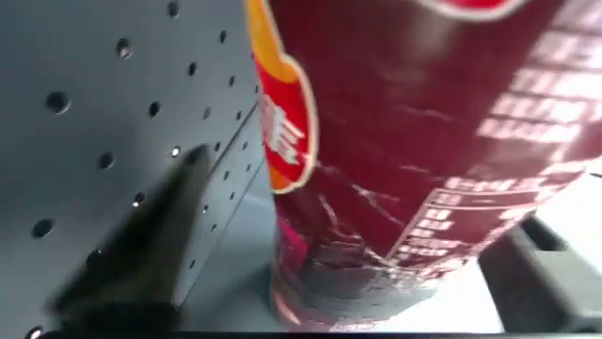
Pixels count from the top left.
Tell me if the surface at (119, 19) is beyond 2 inches from the camera.
(A) Yes (B) No
Answer: (A) Yes
please estimate depth for the surface at (83, 91)
(A) 1.2 inches (B) 2.5 inches (C) 3.7 inches (D) 1.7 inches
Answer: (C) 3.7 inches
what is distance between the surface at (84, 21) and the surface at (126, 88)
(A) 1.0 inches (B) 1.5 inches (C) 2.3 inches (D) 3.7 inches
Answer: (A) 1.0 inches
From this vantage point, how far off is the surface at (71, 61)?
(A) 2.2 inches (B) 3.5 inches
Answer: (B) 3.5 inches
At what distance from the camera does the surface at (82, 104) appear?
(A) 7.2 inches (B) 3.7 inches (C) 1.9 inches
Answer: (B) 3.7 inches
How far from the surface at (83, 91) is the surface at (134, 30)?
(A) 2.0 inches (B) 1.1 inches
Answer: (B) 1.1 inches
Depth to the surface at (126, 88), please.
(A) 2.8 inches (B) 4.3 inches
Answer: (B) 4.3 inches
